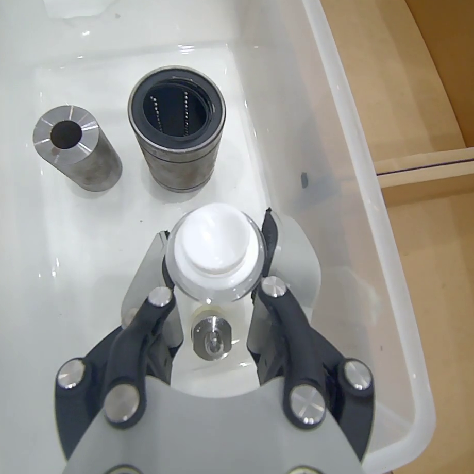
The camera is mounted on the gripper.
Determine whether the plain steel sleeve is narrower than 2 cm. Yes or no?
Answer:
no
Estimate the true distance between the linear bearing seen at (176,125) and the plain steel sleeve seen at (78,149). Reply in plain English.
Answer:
About 6.4 cm, straight-line.
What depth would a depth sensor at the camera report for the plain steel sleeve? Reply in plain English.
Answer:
Around 14.2 cm.
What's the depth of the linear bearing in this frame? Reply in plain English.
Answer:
16.8 cm or so.
